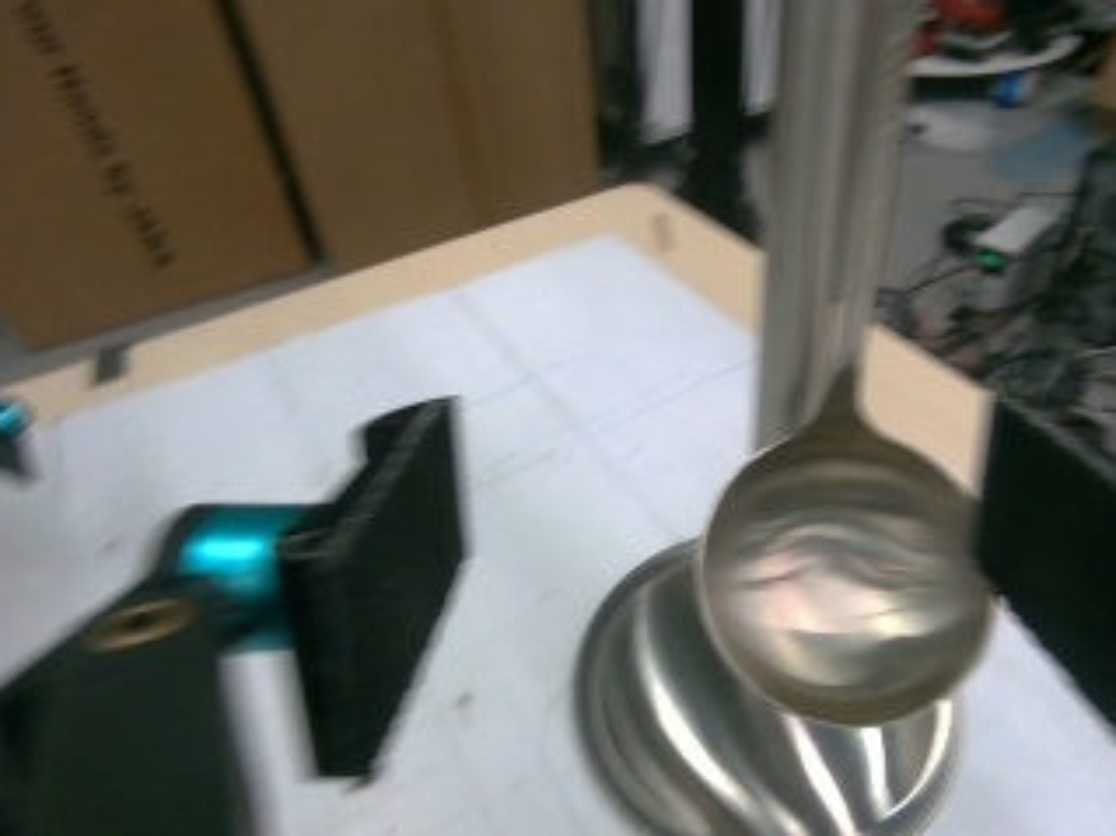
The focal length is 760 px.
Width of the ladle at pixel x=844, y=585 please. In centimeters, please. 6.9 cm
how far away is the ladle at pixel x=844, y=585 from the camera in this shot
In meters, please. 0.183 m
